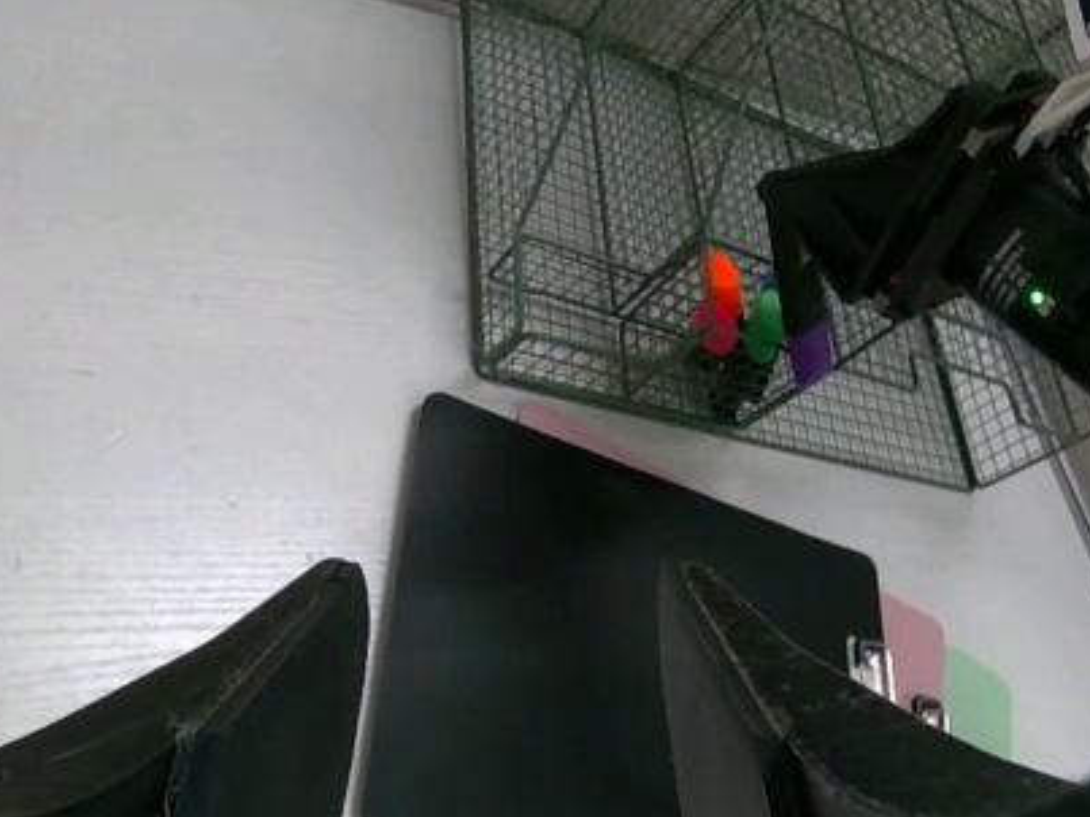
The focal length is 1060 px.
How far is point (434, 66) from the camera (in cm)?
64.3
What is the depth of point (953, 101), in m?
0.394
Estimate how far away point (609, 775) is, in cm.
48.6
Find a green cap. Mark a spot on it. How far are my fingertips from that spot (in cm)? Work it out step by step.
Where the fingertips would meet: at (510, 580), depth ≈ 14.9 cm
Green cap: at (764, 328), depth ≈ 55.1 cm
Ahead = object depth − fingertip depth = 55.1 − 14.9 = 40.2 cm
Right of the fingertips ≈ 11.6 cm
Down from the fingertips ≈ -8.7 cm
Distance = √(ahead² + right² + down²) = √(40.2² + 11.6² + (-8.7)²) = 42.7 cm
